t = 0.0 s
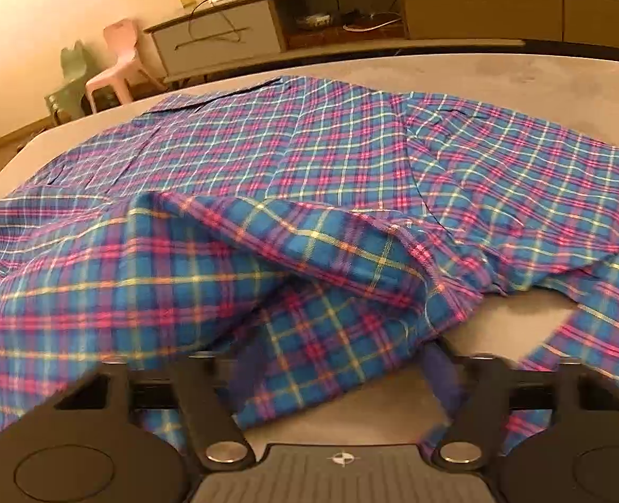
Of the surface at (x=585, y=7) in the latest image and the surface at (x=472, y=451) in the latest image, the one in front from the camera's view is the surface at (x=472, y=451) in the latest image.
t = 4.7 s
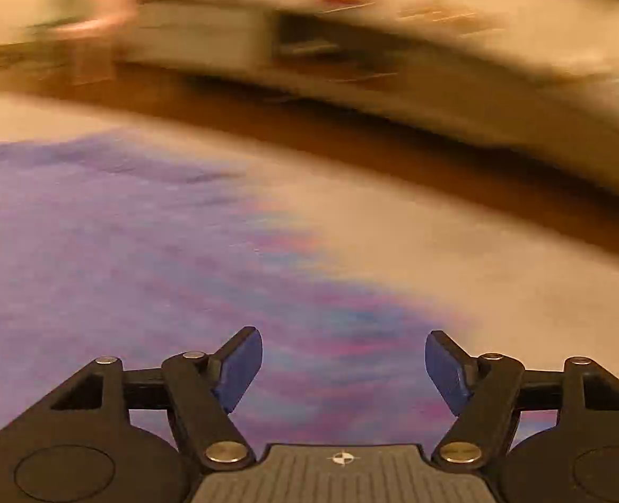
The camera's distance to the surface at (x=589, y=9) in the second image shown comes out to 105 cm.
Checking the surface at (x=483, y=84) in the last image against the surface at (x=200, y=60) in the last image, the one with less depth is the surface at (x=483, y=84) in the last image.
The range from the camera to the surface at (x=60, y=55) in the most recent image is 184 cm.
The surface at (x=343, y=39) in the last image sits 144 cm from the camera.
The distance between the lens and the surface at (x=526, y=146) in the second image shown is 122 cm.
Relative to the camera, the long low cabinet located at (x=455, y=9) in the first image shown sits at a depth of 115 cm.
